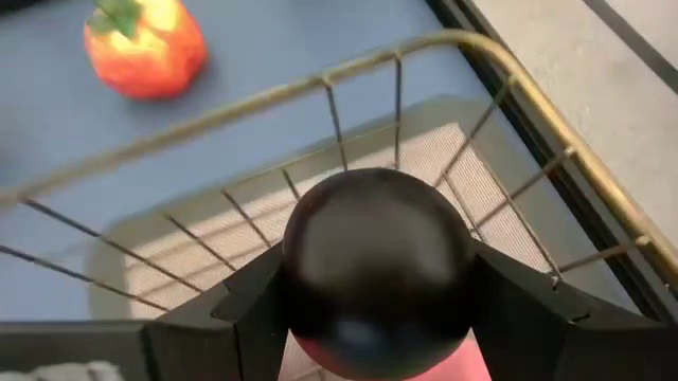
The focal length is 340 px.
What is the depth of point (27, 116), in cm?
27.5
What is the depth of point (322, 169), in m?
0.235
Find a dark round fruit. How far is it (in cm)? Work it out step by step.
Location: (377, 254)
Opposite edges: (282, 270), (468, 277)
Span in the image = √((468 − 282)² + (277 − 270)²) = 186 px
Actual span ≈ 4.4 cm
Depth = focal length × actual span / span in the image = 340 × 4.4 / 186 = 8.0 cm
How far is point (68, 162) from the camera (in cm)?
25.5
